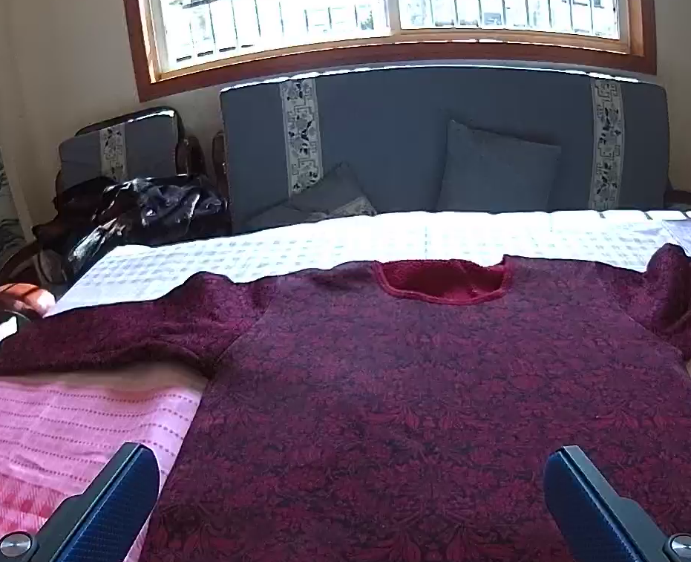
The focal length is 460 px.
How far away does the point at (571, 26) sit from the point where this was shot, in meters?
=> 1.459m
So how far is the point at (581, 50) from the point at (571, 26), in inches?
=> 9.5in
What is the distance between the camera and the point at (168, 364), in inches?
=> 16.8in
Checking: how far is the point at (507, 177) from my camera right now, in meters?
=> 1.259m
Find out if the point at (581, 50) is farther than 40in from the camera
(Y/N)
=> Y
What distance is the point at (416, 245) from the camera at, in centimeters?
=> 63.5cm
